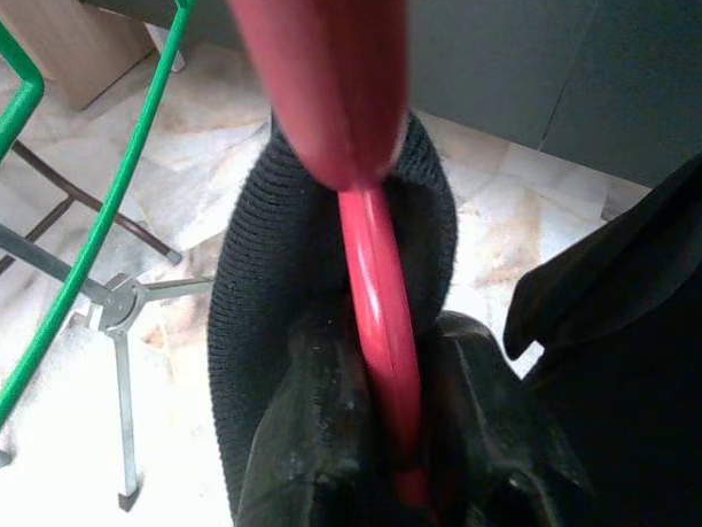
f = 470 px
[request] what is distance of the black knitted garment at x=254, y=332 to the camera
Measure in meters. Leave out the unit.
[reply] 0.096
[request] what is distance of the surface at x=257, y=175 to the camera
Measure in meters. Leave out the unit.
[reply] 0.076
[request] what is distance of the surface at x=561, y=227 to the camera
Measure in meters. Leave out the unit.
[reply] 0.943
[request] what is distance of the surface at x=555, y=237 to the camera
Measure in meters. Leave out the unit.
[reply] 0.934
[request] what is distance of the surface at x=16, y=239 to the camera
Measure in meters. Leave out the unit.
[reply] 0.474
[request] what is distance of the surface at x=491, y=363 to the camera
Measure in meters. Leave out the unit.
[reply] 0.068
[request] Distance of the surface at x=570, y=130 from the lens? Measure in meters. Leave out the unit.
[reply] 0.707
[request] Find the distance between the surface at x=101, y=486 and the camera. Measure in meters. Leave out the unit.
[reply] 0.764
